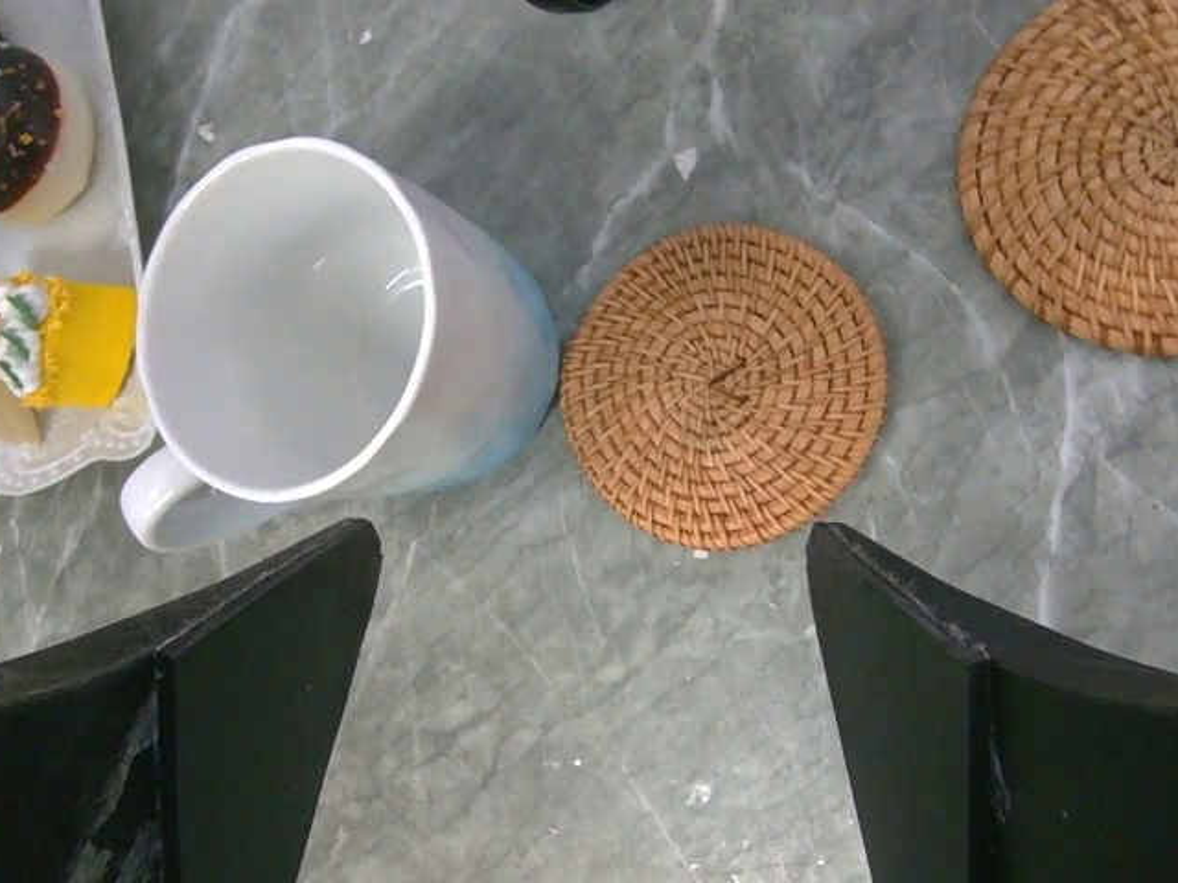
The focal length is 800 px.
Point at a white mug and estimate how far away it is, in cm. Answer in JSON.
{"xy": [350, 335], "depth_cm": 26.5}
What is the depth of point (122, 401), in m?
0.306
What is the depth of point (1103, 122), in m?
0.214
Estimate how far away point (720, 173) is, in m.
0.250
